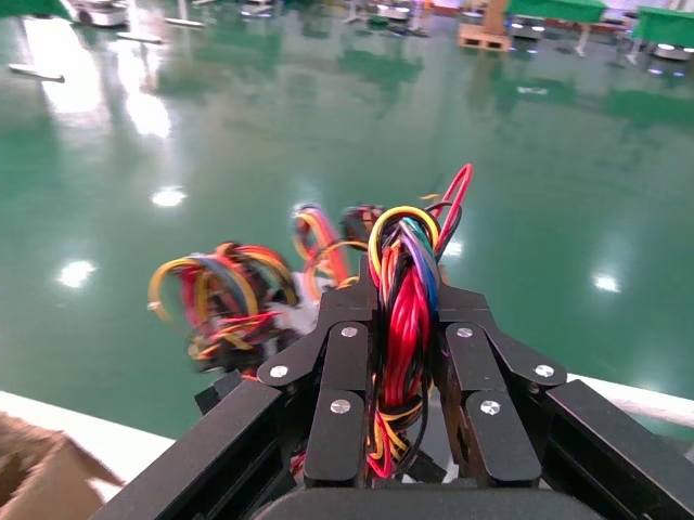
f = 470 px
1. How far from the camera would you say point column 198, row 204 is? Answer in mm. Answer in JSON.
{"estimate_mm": 2384}
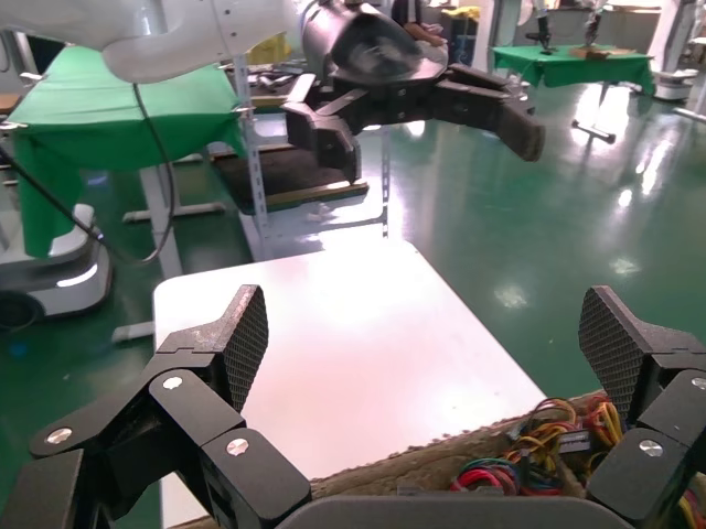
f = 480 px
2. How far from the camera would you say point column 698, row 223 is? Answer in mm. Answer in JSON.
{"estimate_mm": 2576}
